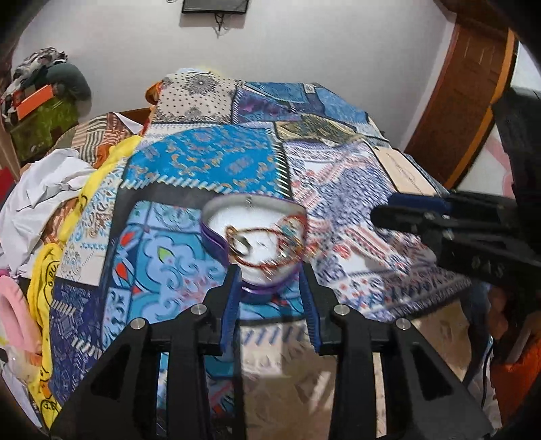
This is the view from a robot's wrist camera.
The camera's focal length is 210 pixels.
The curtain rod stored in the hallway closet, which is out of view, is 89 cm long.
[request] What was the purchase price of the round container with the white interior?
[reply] The price of the container cannot be determined from the photo.
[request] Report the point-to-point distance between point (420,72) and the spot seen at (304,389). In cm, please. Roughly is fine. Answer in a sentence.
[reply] Going straight from point (420,72) to the spot seen at (304,389) covers 237 cm.
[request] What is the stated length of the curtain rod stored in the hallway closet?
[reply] 89 cm
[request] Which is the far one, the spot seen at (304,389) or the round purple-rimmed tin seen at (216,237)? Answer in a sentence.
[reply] When the spot seen at (304,389) and the round purple-rimmed tin seen at (216,237) are compared by camera distance, the farther is the round purple-rimmed tin.
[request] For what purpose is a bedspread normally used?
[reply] A bedspread is normally used to cover a bed for decoration, protection or warmth.
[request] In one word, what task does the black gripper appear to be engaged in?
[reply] Grasping
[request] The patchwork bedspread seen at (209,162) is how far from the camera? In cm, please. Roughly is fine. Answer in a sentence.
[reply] Along the camera's viewing axis, the patchwork bedspread seen at (209,162) is 27 cm out.
